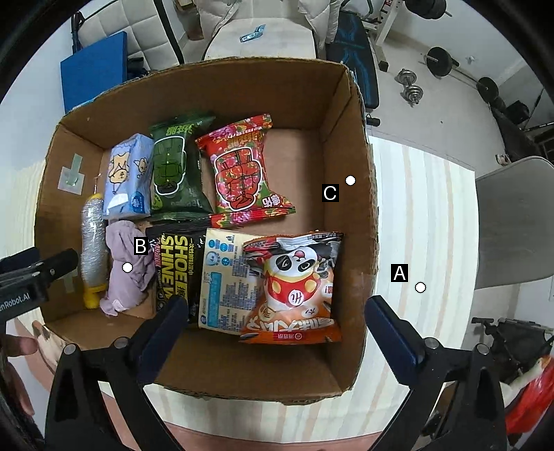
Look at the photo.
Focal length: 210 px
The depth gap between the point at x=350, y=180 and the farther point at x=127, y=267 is 3.2 centimeters.
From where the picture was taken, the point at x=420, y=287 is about 22.5 centimeters away.
